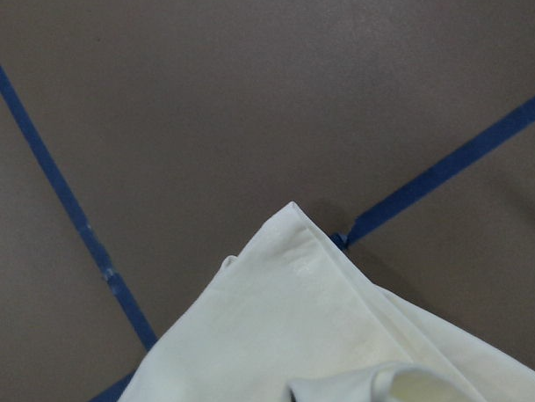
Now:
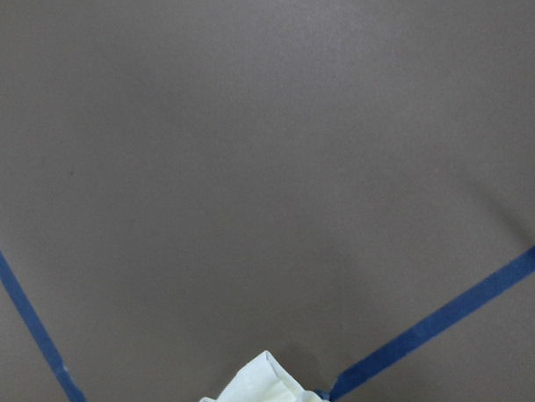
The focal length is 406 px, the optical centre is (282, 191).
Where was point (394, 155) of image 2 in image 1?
out of view
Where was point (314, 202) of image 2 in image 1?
[336, 51]
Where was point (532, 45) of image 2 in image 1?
out of view
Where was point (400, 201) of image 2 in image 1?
[422, 45]
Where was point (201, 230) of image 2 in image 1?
[223, 85]
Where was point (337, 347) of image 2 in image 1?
[356, 189]
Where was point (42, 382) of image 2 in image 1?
[66, 240]
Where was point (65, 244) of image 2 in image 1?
[91, 107]
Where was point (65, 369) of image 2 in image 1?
[89, 226]
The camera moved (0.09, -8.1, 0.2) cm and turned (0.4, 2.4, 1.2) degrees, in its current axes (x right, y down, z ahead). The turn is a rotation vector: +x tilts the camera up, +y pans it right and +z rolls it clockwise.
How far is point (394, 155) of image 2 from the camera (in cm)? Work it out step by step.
In image 1: out of view, so can't triangulate
Depth by eye ~ 21.4 cm
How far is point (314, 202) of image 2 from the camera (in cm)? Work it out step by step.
In image 1: (336, 51)
Lens distortion: small
Corrected for the turn = (336, 51) rotated by (-0.4, -2.4, -1.2) degrees = (316, 54)
Shift in y = 54 - 202 = -148 px
Pixels from centre = 54 - 191 = -137 px
Depth = (focal length * move down - pixels from centre * move ahead) / shift = (406 * (-8.1) - (-137) * 0.2) / (-148) = (-3288.6 - (-27.4)) / (-148) = -3261.2 / (-148) = 22.0 cm
